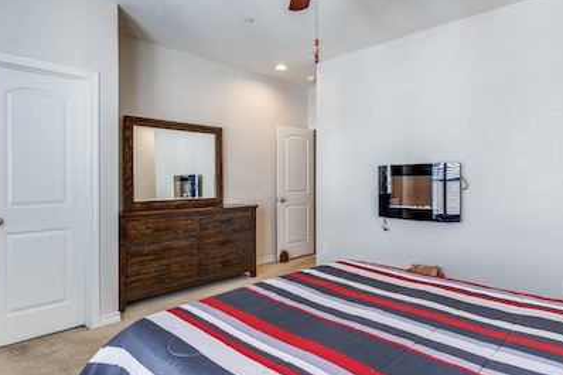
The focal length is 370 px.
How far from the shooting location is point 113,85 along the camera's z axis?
3.26 metres

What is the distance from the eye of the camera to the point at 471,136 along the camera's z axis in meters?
3.13

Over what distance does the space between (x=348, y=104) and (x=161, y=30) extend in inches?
81.7

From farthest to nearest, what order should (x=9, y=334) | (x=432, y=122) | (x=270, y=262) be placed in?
(x=270, y=262), (x=432, y=122), (x=9, y=334)

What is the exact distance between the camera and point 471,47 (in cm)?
310

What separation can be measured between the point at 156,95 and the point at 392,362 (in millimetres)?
3837

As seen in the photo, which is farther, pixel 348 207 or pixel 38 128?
pixel 348 207

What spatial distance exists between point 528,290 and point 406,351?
90.0 inches

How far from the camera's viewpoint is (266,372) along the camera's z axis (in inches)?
43.9

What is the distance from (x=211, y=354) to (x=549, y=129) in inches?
115

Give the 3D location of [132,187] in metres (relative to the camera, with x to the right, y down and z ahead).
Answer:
(-1.46, 0.00, 3.86)

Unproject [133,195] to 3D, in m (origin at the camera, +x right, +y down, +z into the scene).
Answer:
(-1.45, 0.08, 3.88)

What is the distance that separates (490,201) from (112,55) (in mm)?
3468

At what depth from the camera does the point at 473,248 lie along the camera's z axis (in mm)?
3131

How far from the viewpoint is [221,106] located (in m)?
4.72

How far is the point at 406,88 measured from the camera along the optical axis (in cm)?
361

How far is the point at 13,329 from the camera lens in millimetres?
2908

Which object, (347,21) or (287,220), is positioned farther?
(287,220)

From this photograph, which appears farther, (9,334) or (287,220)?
(287,220)

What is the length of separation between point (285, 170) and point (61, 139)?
2.84 meters

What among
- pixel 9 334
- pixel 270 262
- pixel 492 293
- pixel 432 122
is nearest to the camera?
pixel 492 293

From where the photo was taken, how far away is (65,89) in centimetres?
306

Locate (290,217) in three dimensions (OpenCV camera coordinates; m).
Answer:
(0.17, 0.43, 5.37)
